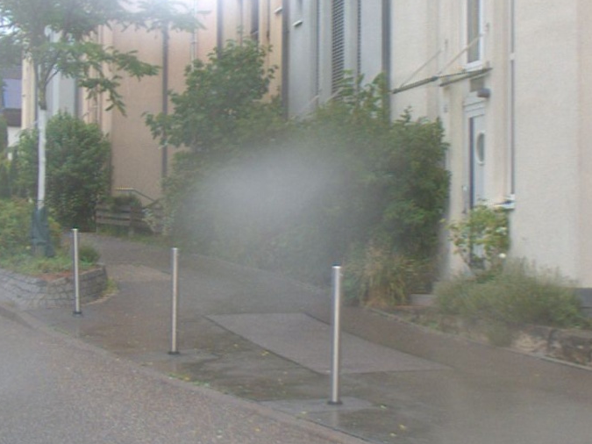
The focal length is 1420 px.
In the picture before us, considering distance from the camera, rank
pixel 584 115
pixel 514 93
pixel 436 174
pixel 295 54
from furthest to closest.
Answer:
pixel 295 54
pixel 436 174
pixel 514 93
pixel 584 115

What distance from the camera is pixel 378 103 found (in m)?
19.6

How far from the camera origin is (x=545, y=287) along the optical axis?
45.6ft

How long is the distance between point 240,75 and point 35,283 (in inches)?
298

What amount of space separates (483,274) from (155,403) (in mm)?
5850

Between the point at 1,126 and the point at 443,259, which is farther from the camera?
the point at 1,126

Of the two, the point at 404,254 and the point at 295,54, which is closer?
the point at 404,254

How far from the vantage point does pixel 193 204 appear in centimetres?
2426

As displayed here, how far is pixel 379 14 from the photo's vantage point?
20025mm

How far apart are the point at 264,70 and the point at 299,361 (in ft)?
45.9

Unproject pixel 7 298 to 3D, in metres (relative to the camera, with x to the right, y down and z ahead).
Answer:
(-3.67, 0.93, 17.88)

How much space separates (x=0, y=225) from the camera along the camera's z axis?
2033 centimetres

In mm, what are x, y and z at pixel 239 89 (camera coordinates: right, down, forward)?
(-942, -2104, 23685)

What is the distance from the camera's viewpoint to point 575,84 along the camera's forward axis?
47.0 ft

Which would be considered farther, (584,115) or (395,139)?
(395,139)

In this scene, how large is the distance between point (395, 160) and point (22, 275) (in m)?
4.96

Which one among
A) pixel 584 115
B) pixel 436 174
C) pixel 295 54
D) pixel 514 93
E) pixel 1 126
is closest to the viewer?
pixel 584 115

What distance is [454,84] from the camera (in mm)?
17394

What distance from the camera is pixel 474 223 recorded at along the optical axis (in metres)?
15.8

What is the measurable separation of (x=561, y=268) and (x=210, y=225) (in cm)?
1044

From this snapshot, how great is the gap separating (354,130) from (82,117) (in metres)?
20.0

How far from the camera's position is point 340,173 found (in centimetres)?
1747

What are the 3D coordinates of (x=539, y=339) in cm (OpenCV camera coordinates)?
(229, 105, 1345)
